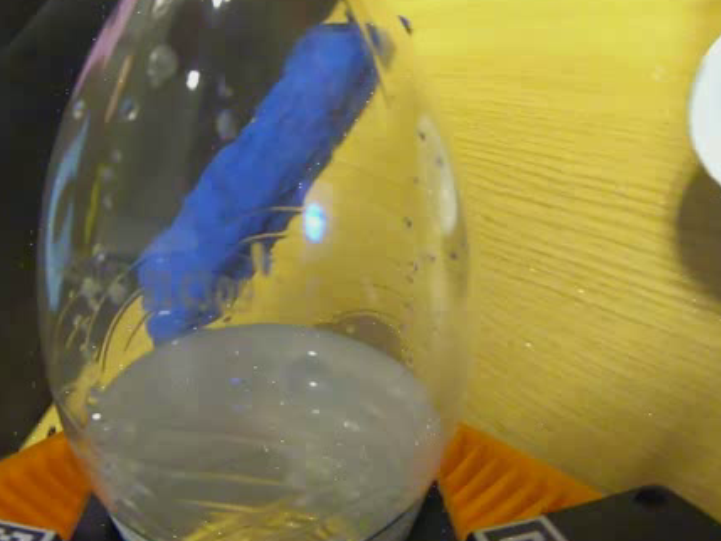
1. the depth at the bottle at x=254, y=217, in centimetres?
It's roughly 6.0 cm from the lens.
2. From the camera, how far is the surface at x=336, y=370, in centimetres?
7.0 cm.
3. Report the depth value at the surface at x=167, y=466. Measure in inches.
It's roughly 2.8 in from the lens.
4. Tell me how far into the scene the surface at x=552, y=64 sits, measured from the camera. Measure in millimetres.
280 mm, roughly.
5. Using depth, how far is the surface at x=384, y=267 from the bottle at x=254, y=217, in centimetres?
That's roughly 1.8 cm.
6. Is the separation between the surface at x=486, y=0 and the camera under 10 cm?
No
